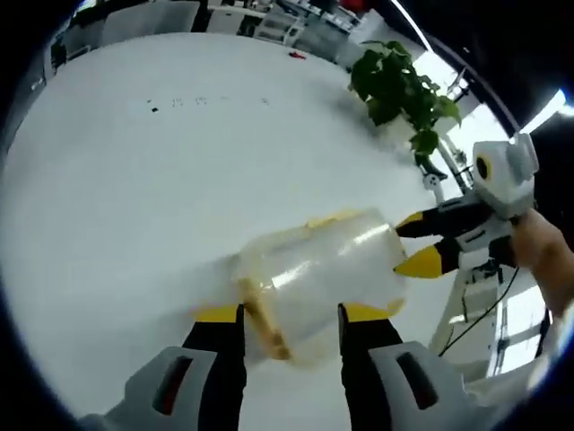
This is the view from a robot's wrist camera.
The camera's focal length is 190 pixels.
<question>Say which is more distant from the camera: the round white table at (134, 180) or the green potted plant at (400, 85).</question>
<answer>The green potted plant</answer>
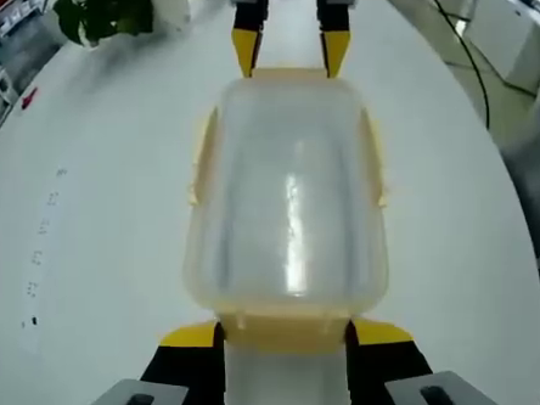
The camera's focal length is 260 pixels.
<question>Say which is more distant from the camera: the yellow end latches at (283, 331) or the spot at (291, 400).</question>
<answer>The spot at (291, 400)</answer>
